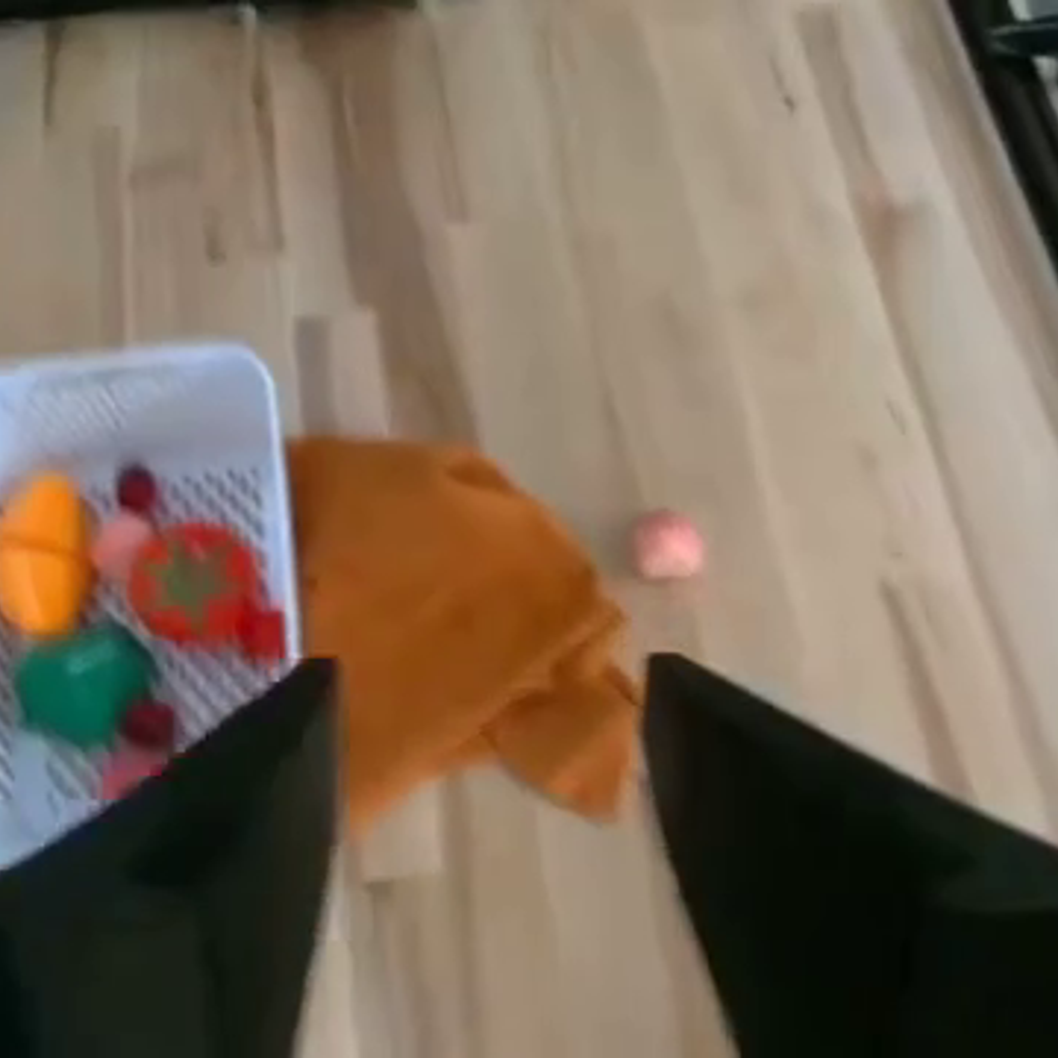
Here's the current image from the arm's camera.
If the green toy pepper at pixel column 86, row 674 and the pale pink ball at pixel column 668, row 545 traded places, would the green toy pepper at pixel column 86, row 674 end up to the right or left of the pale pink ball?
=> right
Viewed in portrait after an anticlockwise quarter-turn, does the green toy pepper at pixel column 86, row 674 lie toward the top or bottom?
=> bottom
